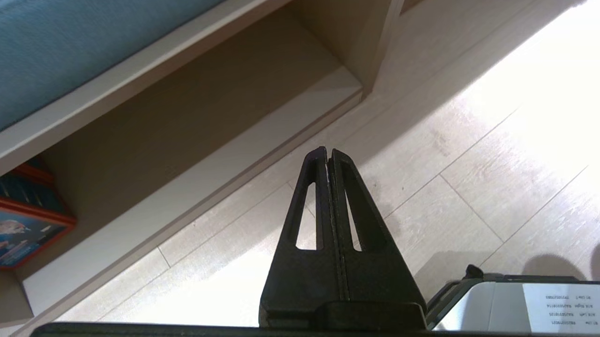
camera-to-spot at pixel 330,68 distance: 695 mm
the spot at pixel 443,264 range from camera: 636 mm
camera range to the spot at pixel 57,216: 550 mm
